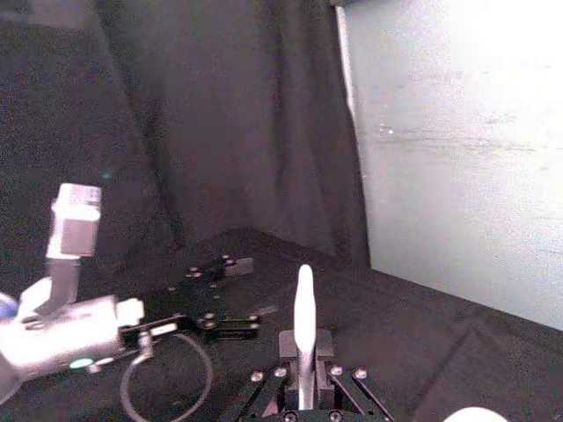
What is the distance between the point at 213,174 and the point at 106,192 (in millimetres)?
238

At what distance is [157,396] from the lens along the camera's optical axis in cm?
40.2

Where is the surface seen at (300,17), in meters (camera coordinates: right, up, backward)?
(0.044, 0.442, -0.781)

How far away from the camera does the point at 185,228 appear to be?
32.55 inches

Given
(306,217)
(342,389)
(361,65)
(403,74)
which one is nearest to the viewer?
(342,389)

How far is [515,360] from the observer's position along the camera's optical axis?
0.361 metres

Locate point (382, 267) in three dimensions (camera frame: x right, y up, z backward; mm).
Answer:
(287, -159, -980)

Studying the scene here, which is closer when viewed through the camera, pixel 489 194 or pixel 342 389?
pixel 342 389

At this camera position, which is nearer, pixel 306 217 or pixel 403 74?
pixel 403 74

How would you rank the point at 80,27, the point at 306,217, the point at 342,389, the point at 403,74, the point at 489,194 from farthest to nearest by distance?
the point at 306,217 > the point at 403,74 > the point at 489,194 > the point at 80,27 > the point at 342,389

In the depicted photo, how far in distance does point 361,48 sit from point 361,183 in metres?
0.322

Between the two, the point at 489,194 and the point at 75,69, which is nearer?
the point at 75,69

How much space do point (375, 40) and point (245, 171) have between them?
42.2 centimetres

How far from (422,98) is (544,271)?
1.374 feet

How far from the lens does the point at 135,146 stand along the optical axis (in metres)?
0.711

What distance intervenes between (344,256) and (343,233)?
7.0cm

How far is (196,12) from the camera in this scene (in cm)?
71.2

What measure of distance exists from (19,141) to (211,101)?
0.372 m

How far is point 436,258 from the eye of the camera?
0.833 metres

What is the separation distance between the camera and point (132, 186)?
2.378 feet

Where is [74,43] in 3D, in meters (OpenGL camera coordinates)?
(-0.372, 0.303, -0.618)

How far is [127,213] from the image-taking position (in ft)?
2.401

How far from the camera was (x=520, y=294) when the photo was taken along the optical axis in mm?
712
